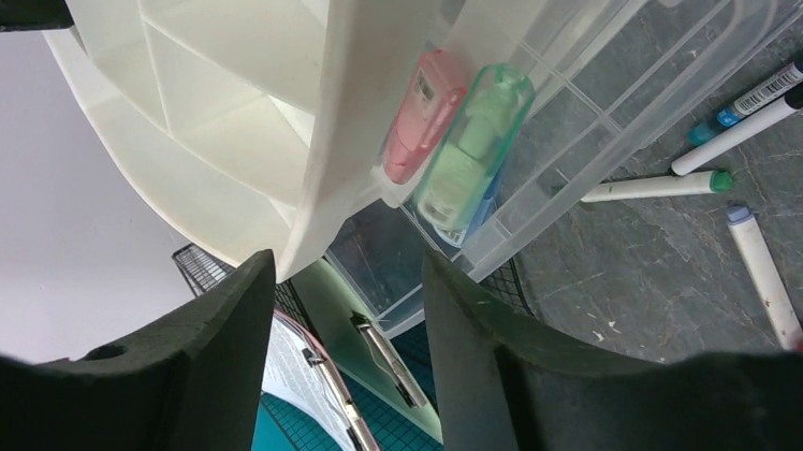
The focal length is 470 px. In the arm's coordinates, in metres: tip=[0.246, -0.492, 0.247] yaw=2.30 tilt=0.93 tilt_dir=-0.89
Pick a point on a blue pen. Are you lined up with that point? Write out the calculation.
Blue pen: at (744, 102)
Spot straight below the gripper: (698, 36)
Gap right in the image ~ 0.036 m
Gap up in the image ~ -0.018 m
Image right, in the arm's axes = (cos(yaw), sin(yaw)) = (cos(2.30), sin(2.30)) = (-0.666, 0.746)
Image up, in the arm's axes = (-sin(yaw), cos(yaw)) = (-0.746, -0.666)
Move = gap right * image right + gap up * image up = 0.036 * (-0.666, 0.746) + (-0.018) * (-0.746, -0.666) = (-0.011, 0.039) m
New position = tip + move = (0.246, -0.492) + (-0.011, 0.039) = (0.235, -0.453) m
Length of the move = sqrt((-0.011)**2 + 0.039**2) = 0.041 m
Lined up (within 0.02 m)? 0.041 >= 0.02, so no
